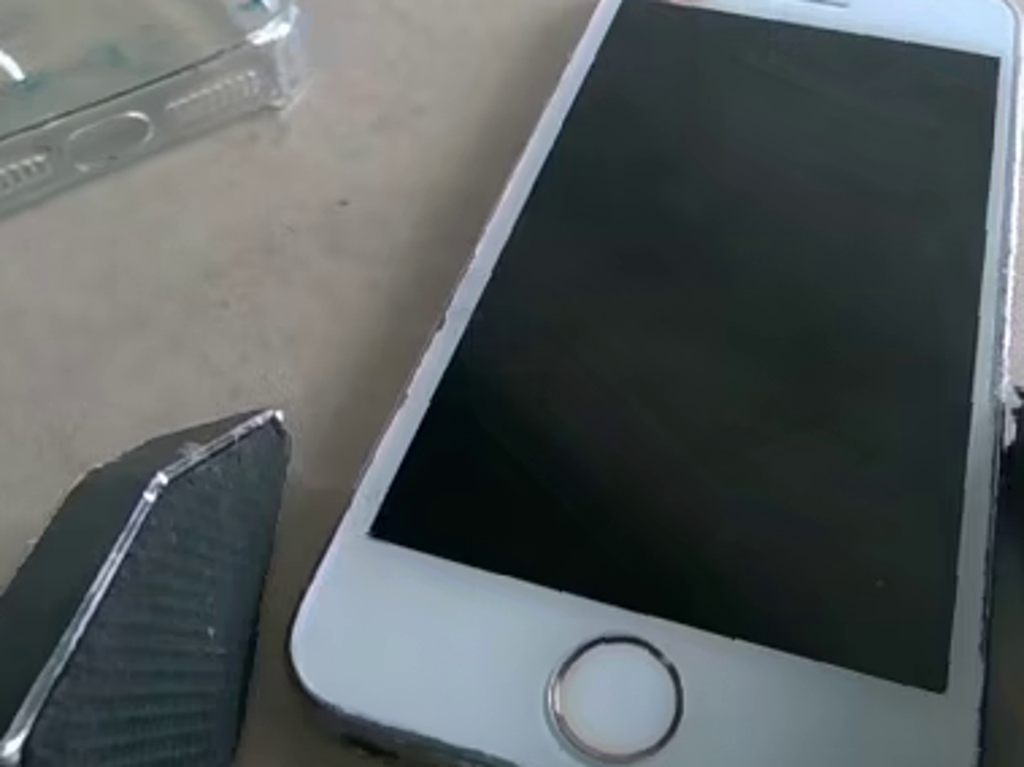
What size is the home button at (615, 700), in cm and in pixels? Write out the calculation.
Actual span ≈ 1.0 cm
Edges: (570, 746), (660, 656)
Apparent span = √((660 - 570)² + (746 - 656)²) = 127 px
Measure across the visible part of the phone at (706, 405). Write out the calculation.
Actual span ≈ 5.5 cm
Edges: (421, 363), (998, 448)
Apparent span = √((998 - 421)² + (448 - 363)²) = 583 px
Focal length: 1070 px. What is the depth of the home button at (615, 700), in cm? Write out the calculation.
Depth = focal length × actual span / apparent span = 1070 × 1.0 / 127 = 8.4 cm
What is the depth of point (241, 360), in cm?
11.5
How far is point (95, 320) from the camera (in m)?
0.12
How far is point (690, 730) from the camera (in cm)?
8.2
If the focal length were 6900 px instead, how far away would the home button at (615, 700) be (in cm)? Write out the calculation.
Depth = focal length × actual span / apparent span = 6900 × 1.0 / 127 = 54.3 cm
